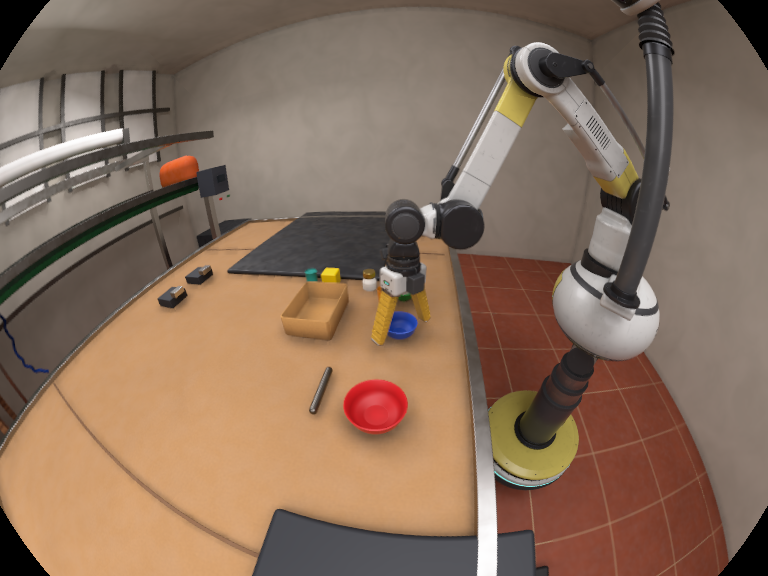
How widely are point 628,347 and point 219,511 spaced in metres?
0.857

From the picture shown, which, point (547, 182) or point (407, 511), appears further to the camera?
point (547, 182)

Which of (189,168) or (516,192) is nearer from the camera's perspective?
(189,168)

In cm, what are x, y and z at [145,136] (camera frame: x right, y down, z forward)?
(-307.9, -195.6, 203.3)

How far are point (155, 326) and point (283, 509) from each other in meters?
0.748

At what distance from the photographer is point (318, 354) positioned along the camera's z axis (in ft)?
1.929

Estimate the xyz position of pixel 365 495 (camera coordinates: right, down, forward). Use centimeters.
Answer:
(-2.8, 31.3, 31.5)

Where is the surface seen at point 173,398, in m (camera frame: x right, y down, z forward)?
(-0.479, 0.251, 0.435)

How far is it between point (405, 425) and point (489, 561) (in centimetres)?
27.9

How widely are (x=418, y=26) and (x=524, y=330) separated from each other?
3099mm

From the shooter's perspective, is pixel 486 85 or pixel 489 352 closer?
pixel 489 352

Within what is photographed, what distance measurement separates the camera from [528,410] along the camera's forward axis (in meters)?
0.830

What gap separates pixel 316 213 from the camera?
63.88 inches

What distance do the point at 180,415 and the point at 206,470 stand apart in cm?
15.7

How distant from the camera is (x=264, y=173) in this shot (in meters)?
2.853

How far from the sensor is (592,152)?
14.27 inches

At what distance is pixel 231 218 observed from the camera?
10.590 ft

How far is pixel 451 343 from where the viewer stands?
612 mm

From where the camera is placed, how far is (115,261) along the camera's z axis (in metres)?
2.038

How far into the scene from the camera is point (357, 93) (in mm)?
2272

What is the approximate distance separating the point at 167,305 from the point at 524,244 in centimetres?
329.6

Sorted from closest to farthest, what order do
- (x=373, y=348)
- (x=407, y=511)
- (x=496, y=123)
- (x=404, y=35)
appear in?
(x=407, y=511), (x=496, y=123), (x=373, y=348), (x=404, y=35)

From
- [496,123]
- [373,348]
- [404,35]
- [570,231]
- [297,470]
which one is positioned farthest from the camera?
[570,231]
